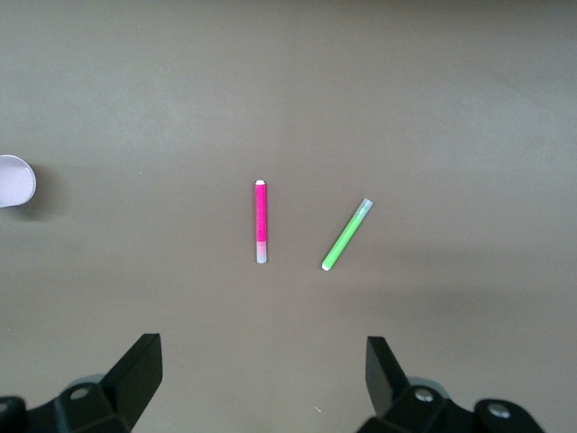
Query: Depth of the pink pen at 259,185 from the viewer? Reply in plain English.
Result: Close to 54.8 cm.
Query: How far is the pink pen at 259,185 laterally from where the fingertips are? Reply in plain English.
Result: It's 3.5 cm left.
Query: How far left or right of the fingertips is the light green pen at 355,221? Reply in plain English.
Result: 11.7 cm right, approximately.
